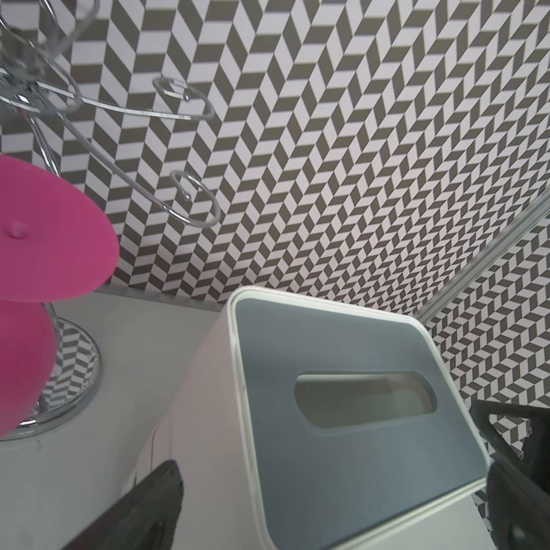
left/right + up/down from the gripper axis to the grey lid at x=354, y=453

You'd move 0.020 meters to the right and 0.054 meters down.

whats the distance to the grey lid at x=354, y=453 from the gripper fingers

0.073 meters in a straight line.

